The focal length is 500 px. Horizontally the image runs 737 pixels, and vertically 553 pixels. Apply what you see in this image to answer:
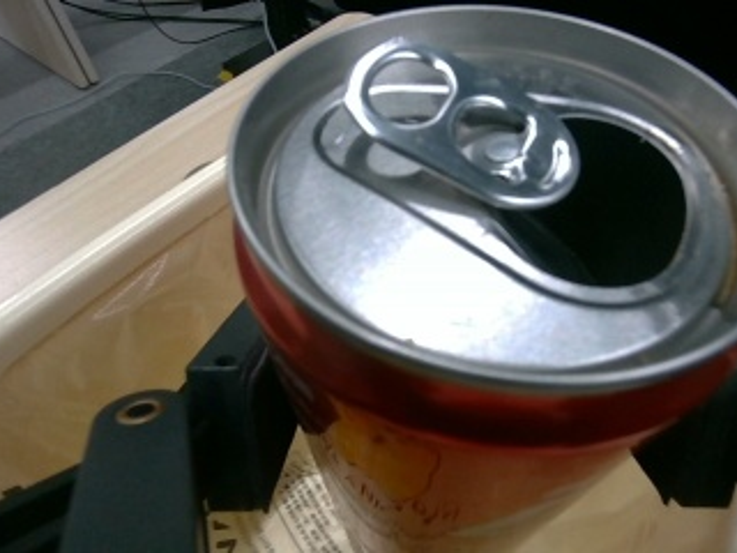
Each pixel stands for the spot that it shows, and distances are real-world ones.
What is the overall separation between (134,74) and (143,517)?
67.80 inches

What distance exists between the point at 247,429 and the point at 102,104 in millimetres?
1624

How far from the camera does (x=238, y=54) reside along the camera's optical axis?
157.6cm

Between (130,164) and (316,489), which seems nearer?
(316,489)

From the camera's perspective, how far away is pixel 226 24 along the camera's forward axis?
5.488ft

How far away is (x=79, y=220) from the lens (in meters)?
0.34

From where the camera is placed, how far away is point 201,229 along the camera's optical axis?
0.15 m

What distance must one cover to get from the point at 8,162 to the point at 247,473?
5.087ft

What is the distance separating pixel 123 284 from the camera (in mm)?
135

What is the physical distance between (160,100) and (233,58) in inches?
10.37

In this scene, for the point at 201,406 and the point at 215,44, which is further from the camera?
the point at 215,44

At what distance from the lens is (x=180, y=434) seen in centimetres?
6.3

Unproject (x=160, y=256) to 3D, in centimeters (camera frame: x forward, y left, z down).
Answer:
(14.1, 5.6, -0.5)

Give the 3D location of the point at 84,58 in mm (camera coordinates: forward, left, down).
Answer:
(1450, 780, -601)

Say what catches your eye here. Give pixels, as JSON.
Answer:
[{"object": "can", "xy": [503, 289]}]

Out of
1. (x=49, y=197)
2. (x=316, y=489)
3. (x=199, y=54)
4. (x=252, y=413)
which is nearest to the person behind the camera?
(x=252, y=413)

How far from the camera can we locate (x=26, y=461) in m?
0.12

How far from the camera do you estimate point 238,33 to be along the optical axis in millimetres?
1642
